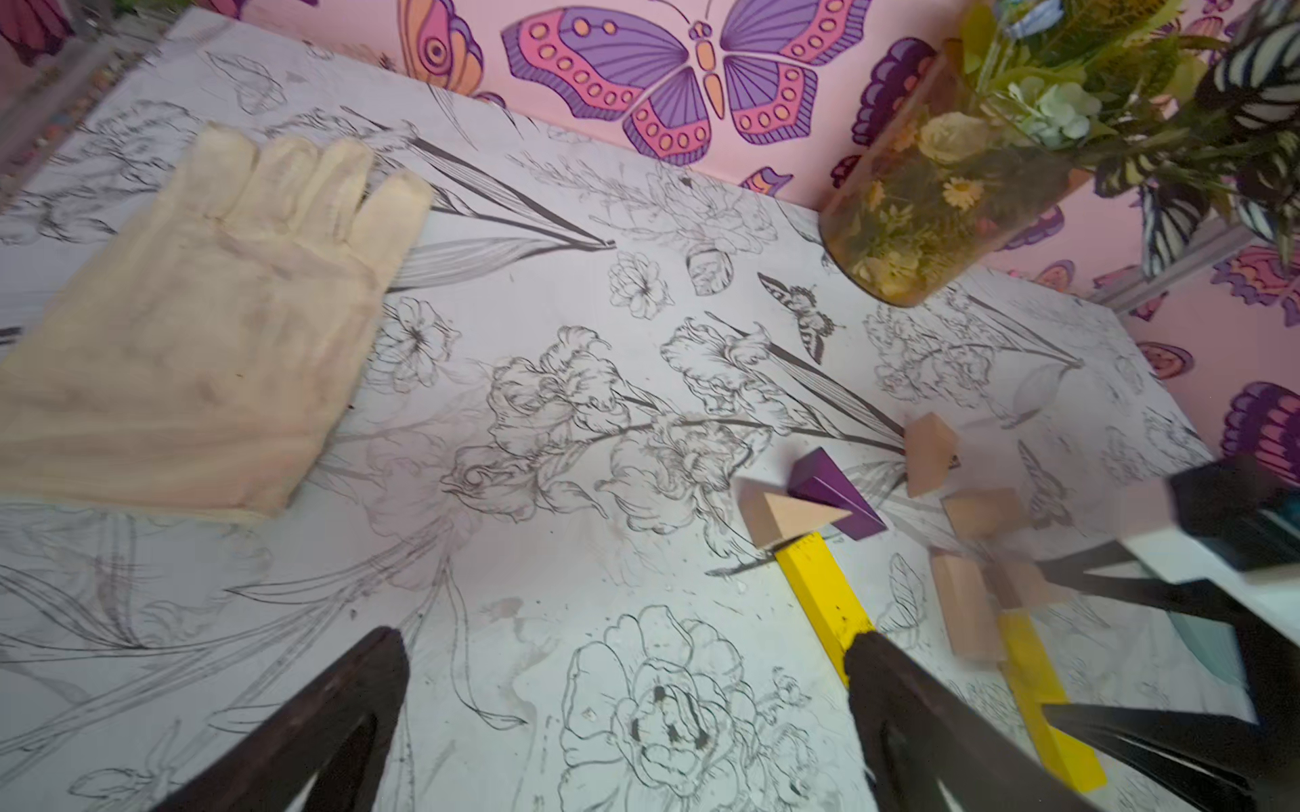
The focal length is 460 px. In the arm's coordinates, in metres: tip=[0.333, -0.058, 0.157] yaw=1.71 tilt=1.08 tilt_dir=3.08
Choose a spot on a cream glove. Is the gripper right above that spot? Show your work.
Cream glove: at (178, 381)
Going straight down, the gripper lands at: (520, 686)
Error right in the image ≈ -0.180 m
Error up in the image ≈ 0.116 m
Image right, in the arm's axes = (cos(yaw), sin(yaw)) = (cos(1.71), sin(1.71)) = (-0.139, 0.990)
Image up, in the arm's axes = (-sin(yaw), cos(yaw)) = (-0.990, -0.139)
Move = error right * image right + error up * image up = -0.180 * (-0.139, 0.990) + 0.116 * (-0.990, -0.139) = (-0.090, -0.194) m
New position = tip + move = (0.333, -0.058) + (-0.090, -0.194) = (0.243, -0.252) m
Distance to move = sqrt((-0.090)^2 + (-0.194)^2) = 0.214 m
Lined up (within 0.02 m)? 0.214 >= 0.02, so no
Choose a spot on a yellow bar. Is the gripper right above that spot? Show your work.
Yellow bar: at (837, 616)
Going straight down, the gripper lands at: (520, 686)
Error right in the image ≈ 0.177 m
Error up in the image ≈ 0.034 m
Image right, in the arm's axes = (cos(yaw), sin(yaw)) = (cos(1.71), sin(1.71)) = (-0.139, 0.990)
Image up, in the arm's axes = (-sin(yaw), cos(yaw)) = (-0.990, -0.139)
Move = error right * image right + error up * image up = 0.177 * (-0.139, 0.990) + 0.034 * (-0.990, -0.139) = (-0.058, 0.171) m
New position = tip + move = (0.333, -0.058) + (-0.058, 0.171) = (0.275, 0.113) m
Distance to move = sqrt((-0.058)^2 + 0.171^2) = 0.181 m
Lined up (within 0.02 m)? 0.181 >= 0.02, so no
